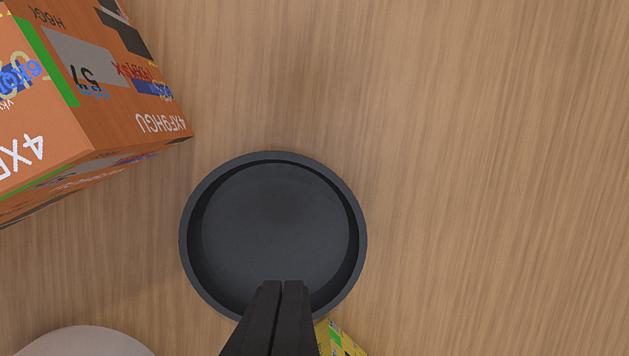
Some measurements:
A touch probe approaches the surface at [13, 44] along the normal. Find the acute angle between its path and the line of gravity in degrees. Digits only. 0
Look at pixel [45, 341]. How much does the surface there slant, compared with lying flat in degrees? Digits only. 86
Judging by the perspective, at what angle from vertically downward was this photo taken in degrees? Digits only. 11
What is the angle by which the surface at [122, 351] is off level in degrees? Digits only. 86
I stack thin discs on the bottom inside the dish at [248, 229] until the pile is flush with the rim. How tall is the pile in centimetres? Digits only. 1.0
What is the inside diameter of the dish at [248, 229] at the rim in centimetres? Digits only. 7.4
